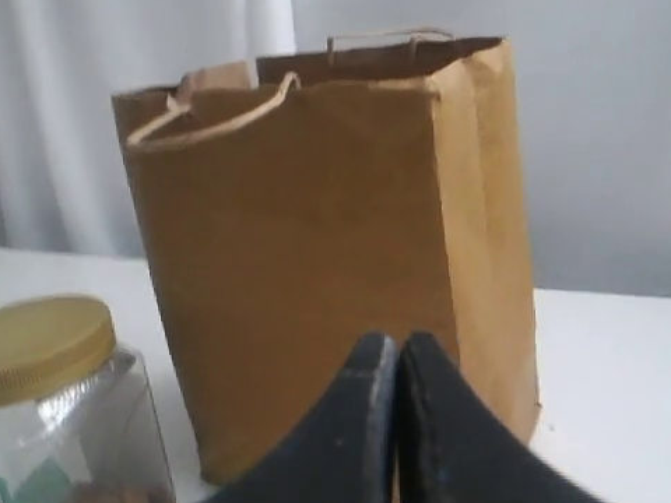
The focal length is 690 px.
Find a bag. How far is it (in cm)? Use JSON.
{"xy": [333, 239], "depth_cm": 36.0}
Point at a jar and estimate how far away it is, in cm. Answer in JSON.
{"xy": [39, 435], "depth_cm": 33.9}
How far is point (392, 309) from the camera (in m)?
0.36
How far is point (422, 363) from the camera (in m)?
0.10
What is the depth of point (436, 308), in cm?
35.2
